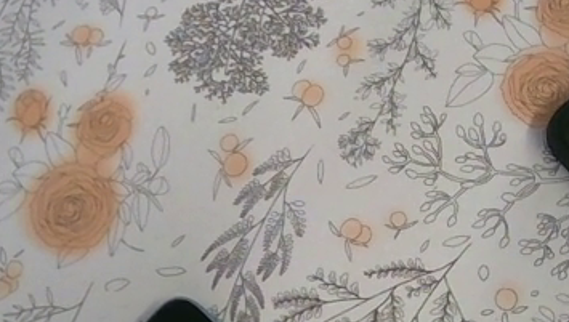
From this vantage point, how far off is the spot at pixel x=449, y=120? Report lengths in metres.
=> Estimated at 0.307 m.
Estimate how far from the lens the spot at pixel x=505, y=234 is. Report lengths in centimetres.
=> Around 28.6 cm.
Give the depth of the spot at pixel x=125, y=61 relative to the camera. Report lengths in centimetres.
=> 34.2 cm from the camera.
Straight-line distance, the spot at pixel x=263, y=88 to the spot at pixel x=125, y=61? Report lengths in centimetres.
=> About 7.1 cm apart.
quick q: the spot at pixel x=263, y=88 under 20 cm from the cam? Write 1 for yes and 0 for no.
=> 0
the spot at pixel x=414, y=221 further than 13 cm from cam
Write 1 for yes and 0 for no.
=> 1
